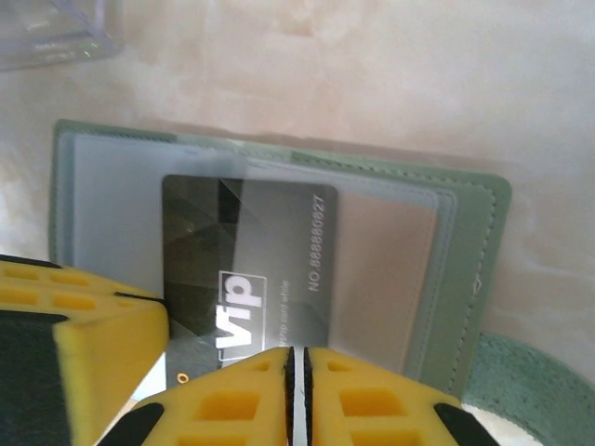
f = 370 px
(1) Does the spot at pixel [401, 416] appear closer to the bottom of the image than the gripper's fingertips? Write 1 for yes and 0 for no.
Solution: 1
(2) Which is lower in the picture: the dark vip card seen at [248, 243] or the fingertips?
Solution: the fingertips
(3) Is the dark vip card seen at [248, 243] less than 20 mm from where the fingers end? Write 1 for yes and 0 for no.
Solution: 0
